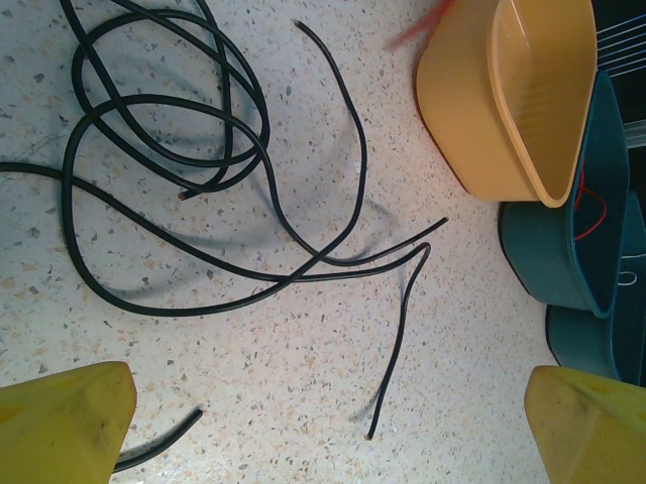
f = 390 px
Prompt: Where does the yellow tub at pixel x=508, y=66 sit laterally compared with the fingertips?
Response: Right: 17.9 cm

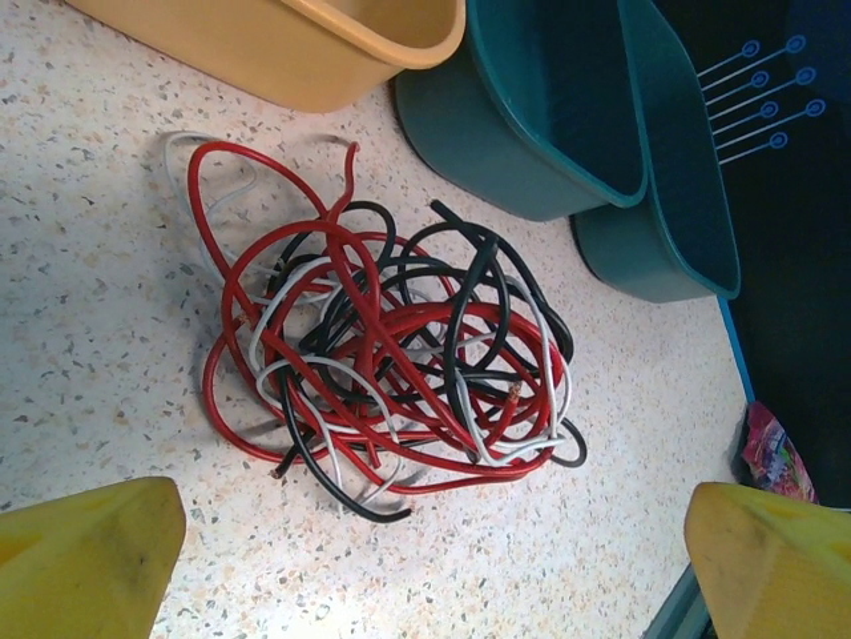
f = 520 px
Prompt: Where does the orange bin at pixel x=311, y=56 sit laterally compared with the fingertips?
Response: Left: 4.2 cm

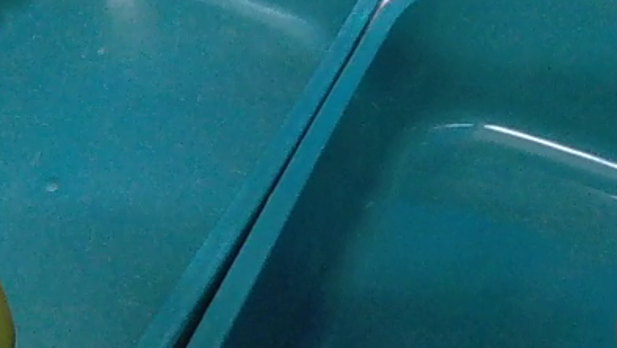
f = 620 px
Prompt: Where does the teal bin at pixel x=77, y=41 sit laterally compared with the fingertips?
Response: Left: 9.3 cm

